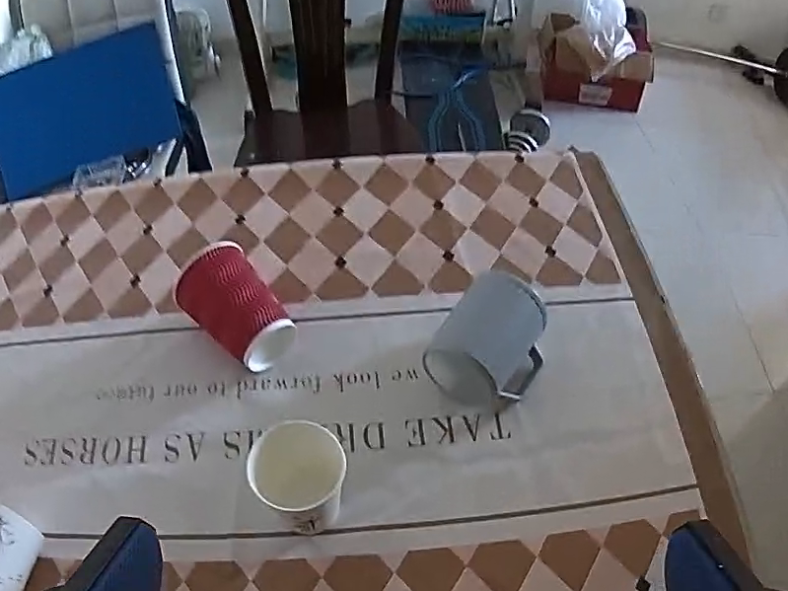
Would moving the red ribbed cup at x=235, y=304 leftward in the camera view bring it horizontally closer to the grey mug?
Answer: no
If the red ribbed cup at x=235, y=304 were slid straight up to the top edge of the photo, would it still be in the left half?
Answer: yes
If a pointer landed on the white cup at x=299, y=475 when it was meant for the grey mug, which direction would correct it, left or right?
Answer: right
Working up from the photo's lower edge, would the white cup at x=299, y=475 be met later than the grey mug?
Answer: no
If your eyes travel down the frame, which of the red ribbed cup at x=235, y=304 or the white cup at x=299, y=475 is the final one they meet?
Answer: the white cup
